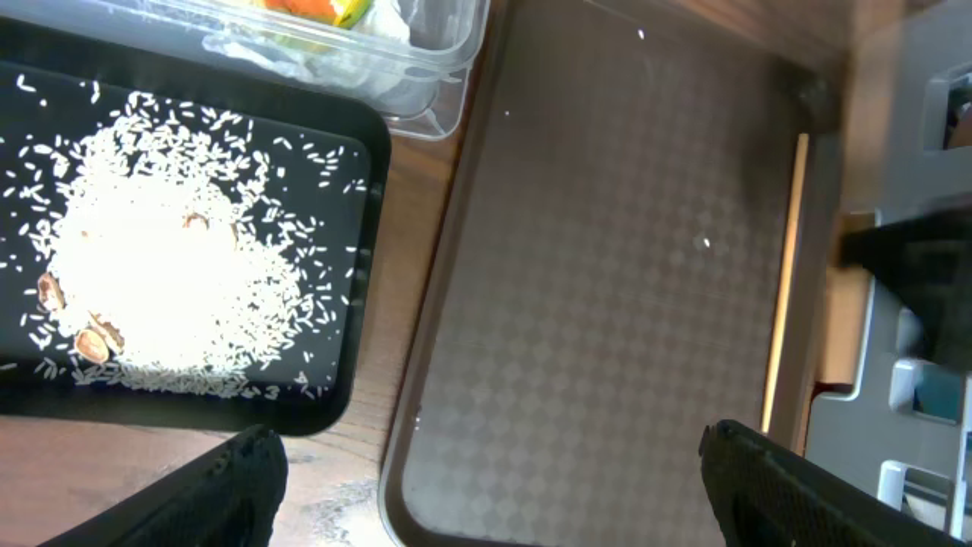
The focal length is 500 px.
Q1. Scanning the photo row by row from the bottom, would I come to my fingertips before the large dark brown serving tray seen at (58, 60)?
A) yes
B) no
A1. A

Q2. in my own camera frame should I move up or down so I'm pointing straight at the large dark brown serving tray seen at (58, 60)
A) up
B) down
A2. A

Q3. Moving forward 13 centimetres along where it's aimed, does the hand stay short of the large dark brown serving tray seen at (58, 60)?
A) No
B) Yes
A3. B

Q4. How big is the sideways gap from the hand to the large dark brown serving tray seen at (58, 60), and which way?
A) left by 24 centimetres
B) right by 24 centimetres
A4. A

